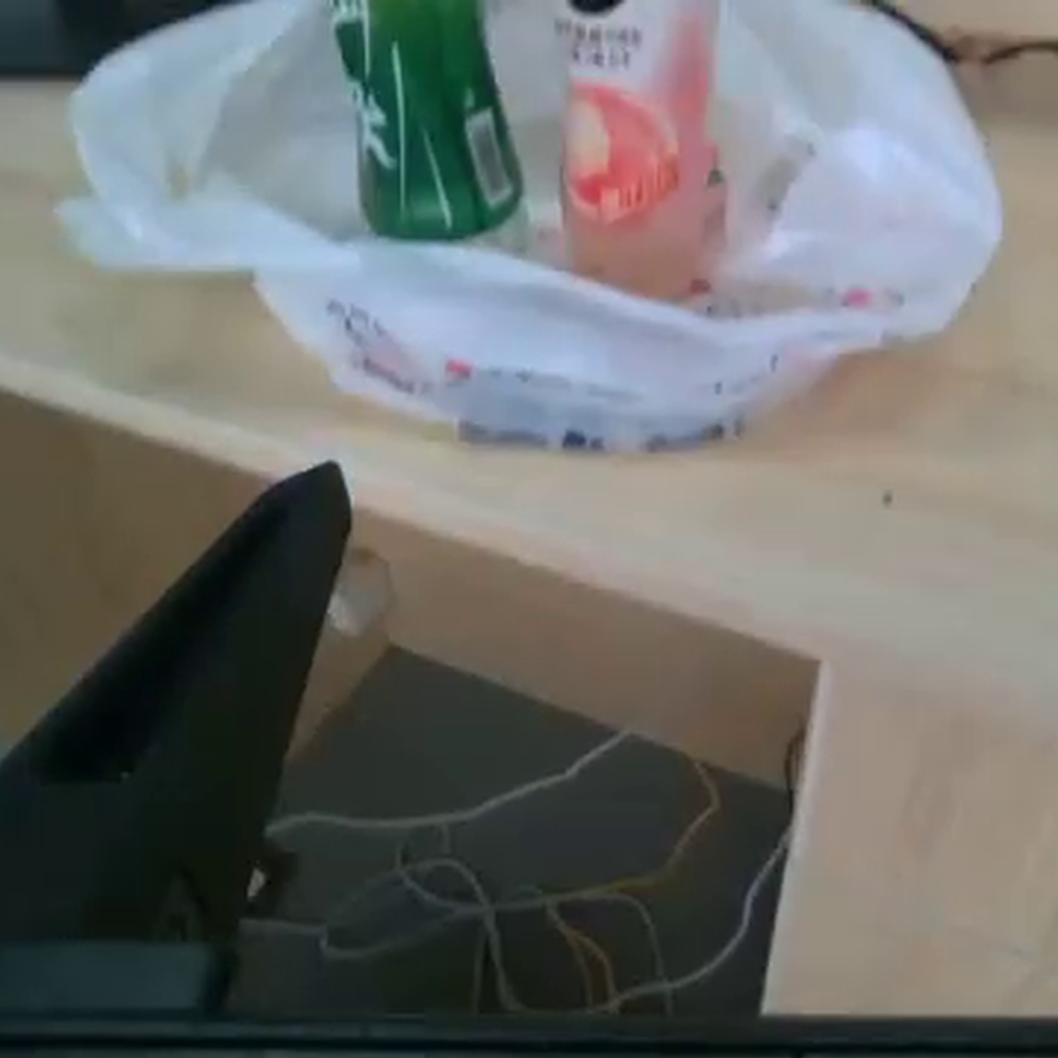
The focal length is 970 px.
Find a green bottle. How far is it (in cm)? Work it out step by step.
Location: (440, 172)
Edge pixels: (361, 126), (498, 105)
Apparent span = √((498 - 361)² + (126 - 105)²) = 139 px
True span ≈ 5.5 cm
Depth = focal length × true span / apparent span = 970 × 5.5 / 139 = 38.4 cm
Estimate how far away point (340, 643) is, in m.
1.307
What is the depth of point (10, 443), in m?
0.830
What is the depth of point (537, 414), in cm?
31.2
